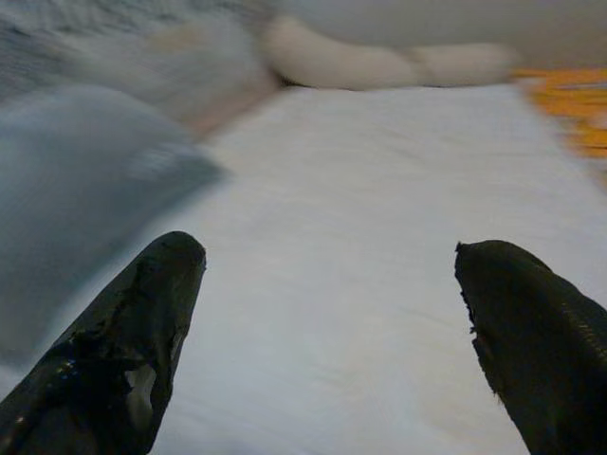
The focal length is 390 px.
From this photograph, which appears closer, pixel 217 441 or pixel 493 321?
pixel 493 321

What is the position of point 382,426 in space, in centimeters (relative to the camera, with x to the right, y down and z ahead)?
(6.1, 15.6, 29.7)

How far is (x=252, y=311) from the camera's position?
15.78 inches

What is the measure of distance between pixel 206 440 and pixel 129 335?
301 millimetres

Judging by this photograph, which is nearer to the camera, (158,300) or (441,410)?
(158,300)

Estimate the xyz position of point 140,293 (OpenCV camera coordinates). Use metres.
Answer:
(-0.030, 0.013, 0.071)

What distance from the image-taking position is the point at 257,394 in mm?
328

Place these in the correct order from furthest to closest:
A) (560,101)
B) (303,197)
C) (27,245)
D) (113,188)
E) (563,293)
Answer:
(560,101) → (303,197) → (113,188) → (27,245) → (563,293)

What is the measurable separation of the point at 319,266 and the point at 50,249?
0.939ft

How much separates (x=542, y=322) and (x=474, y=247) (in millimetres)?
28

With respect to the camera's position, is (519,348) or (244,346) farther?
(244,346)

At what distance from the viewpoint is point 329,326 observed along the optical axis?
1.238ft

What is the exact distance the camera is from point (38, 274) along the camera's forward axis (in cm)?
38.3

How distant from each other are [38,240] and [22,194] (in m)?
0.05

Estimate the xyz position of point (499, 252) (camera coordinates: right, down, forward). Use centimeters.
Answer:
(4.4, 0.7, 8.6)

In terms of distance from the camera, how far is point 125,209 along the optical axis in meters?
0.48

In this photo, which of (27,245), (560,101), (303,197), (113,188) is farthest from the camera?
(560,101)

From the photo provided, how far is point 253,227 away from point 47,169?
0.820 ft

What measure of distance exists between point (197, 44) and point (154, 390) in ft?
3.25

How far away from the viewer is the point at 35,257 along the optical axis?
38.3cm

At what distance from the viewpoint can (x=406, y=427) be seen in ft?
0.96

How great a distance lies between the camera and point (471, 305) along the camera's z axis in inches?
3.76

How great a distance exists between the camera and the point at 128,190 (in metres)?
0.48
